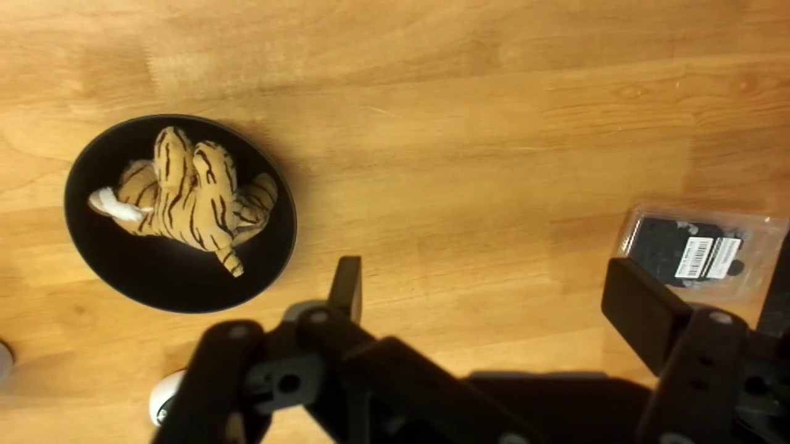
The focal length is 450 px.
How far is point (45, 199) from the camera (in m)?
0.397
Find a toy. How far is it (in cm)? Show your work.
Position in the image: (176, 199)
Edge pixels: (126, 169), (264, 226)
Apparent span = sqrt((264 - 126)^2 + (226 - 169)^2) = 149 px
Physical span ≈ 11.8 cm
Distance from the camera = focal length * physical span / apparent span = 450 * 11.8 / 149 = 35.6 cm
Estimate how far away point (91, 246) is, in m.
0.361
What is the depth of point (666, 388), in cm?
8.3
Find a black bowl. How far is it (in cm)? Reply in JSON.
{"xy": [168, 275], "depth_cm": 41.1}
